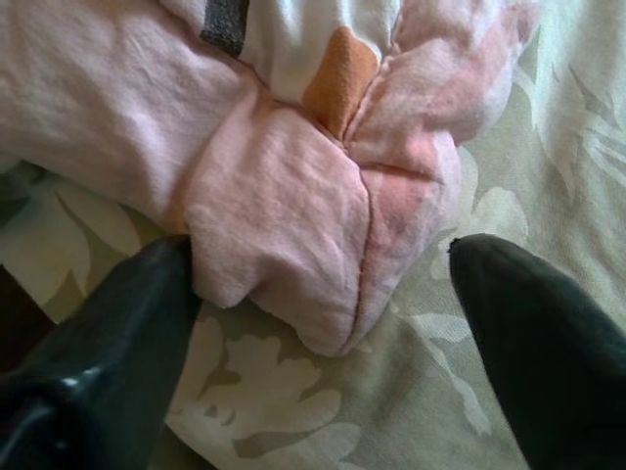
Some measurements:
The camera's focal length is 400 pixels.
farther object (pixel <514, 163> | pixel <244, 57>): Pixel <514, 163>.
distance camera to pixel <583, 335>: 6.2 centimetres.
more distant: pixel <444, 382> or pixel <437, 76>: Pixel <444, 382>.
viewer distance to pixel <475, 31>: 9.7 centimetres.
pixel <166, 225> depth estimate: 10.6 centimetres.
d(pixel <437, 76>, pixel <475, 31>): 1.8 centimetres.
